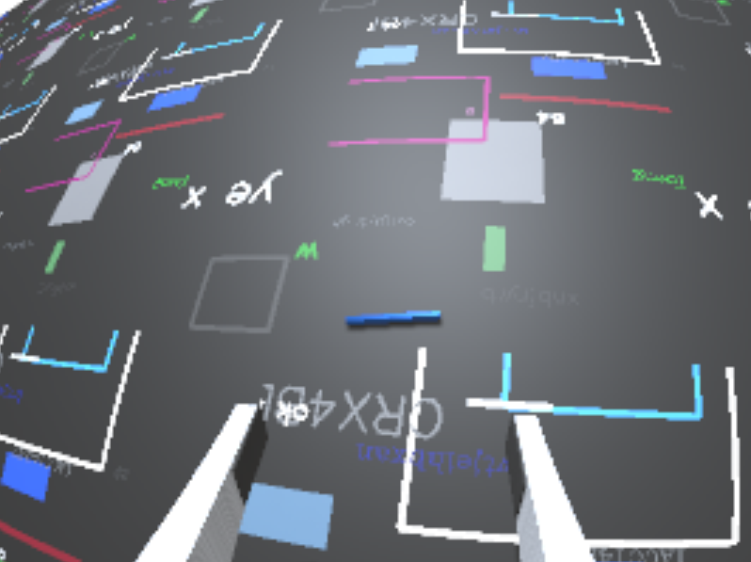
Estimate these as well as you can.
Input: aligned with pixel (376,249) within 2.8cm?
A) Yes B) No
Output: A
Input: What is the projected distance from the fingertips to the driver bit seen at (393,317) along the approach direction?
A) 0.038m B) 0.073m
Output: B
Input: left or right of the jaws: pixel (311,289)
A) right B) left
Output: B
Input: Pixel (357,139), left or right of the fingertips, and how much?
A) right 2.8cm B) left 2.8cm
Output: B
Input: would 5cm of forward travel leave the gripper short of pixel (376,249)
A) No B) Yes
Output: B
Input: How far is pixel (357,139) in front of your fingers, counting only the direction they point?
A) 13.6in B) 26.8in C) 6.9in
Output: C
